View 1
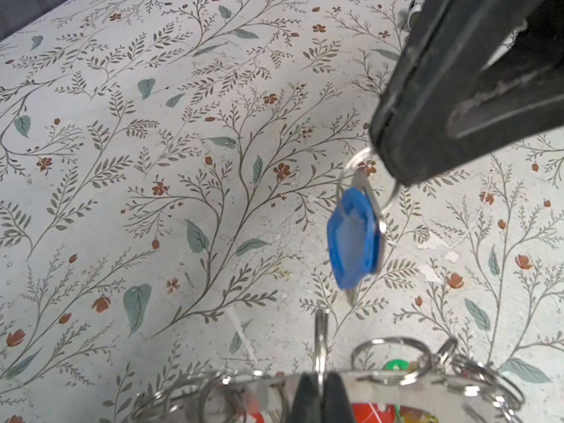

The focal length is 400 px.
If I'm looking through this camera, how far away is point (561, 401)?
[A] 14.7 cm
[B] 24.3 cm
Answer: [B]
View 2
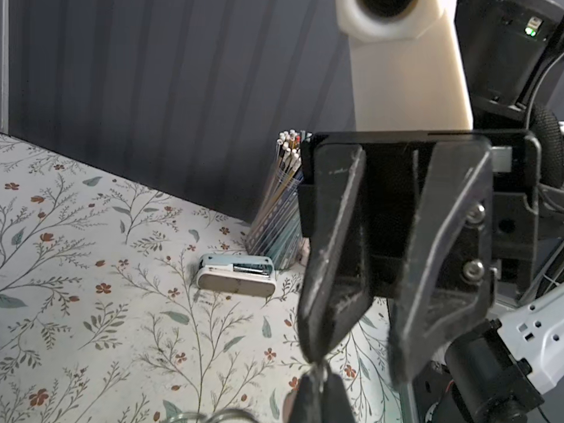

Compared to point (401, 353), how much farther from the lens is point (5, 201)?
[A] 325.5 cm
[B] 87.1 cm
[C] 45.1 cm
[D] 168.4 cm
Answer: [C]
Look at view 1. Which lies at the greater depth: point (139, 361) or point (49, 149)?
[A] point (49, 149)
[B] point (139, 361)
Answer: [A]
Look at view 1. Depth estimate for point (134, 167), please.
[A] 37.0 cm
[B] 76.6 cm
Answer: [A]
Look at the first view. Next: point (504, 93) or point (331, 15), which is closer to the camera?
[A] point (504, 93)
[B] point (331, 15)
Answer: [A]
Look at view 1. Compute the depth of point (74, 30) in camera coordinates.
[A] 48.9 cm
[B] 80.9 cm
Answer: [A]
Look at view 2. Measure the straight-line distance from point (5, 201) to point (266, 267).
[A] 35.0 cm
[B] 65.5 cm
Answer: [A]
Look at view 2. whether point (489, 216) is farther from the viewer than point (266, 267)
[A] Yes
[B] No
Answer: [B]
